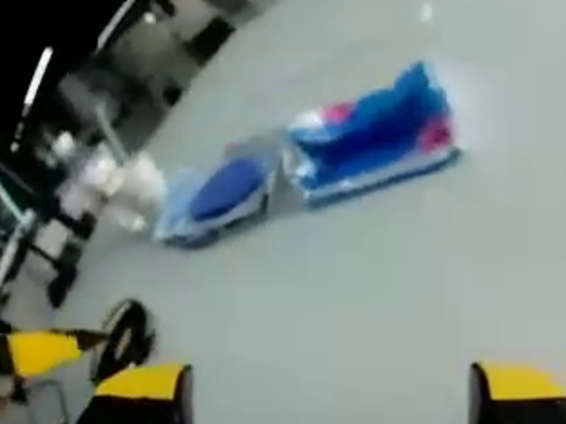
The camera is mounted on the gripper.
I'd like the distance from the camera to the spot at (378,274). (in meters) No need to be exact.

The distance from the camera to the spot at (378,274) is 0.21 m.

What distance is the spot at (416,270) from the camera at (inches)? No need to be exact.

The depth of the spot at (416,270) is 8 in.

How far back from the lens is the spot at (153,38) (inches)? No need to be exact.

From where the picture was taken, the spot at (153,38) is about 157 in away.

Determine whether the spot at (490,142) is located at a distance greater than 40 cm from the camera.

No.

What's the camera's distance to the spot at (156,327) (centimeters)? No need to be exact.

The spot at (156,327) lies at roughly 35 cm from the camera.

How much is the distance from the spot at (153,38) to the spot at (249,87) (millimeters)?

Taking depth into account, the spot at (153,38) and the spot at (249,87) are 4116 mm apart.

